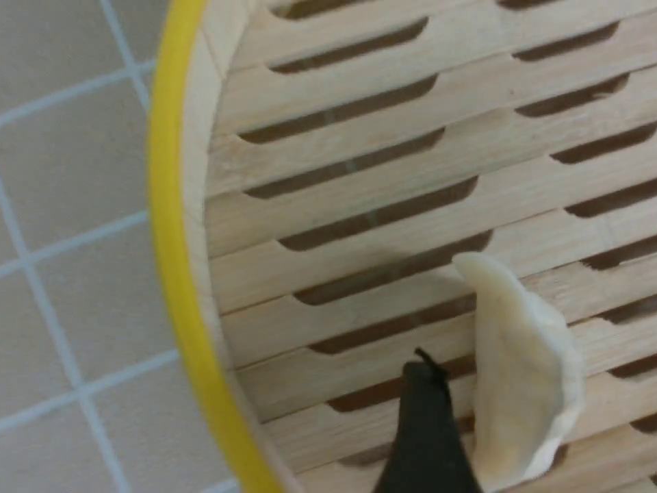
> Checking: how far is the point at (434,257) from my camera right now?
approx. 15.9 cm
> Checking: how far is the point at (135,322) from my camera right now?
approx. 18.1 cm
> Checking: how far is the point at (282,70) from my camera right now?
approx. 15.9 cm
